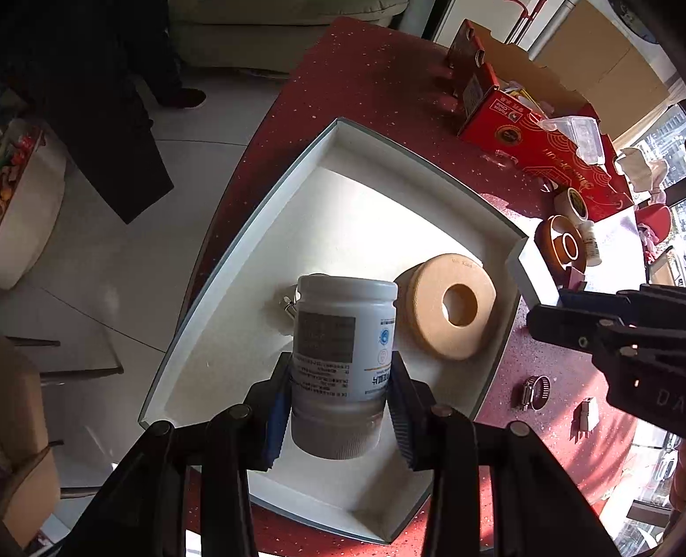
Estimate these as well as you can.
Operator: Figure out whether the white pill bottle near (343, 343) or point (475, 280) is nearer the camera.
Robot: The white pill bottle near (343, 343) is in front.
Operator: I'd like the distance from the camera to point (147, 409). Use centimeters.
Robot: Roughly 13.3 centimeters.
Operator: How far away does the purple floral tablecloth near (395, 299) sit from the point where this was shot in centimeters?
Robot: I can't spot any purple floral tablecloth.
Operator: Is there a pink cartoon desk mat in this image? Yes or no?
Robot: no
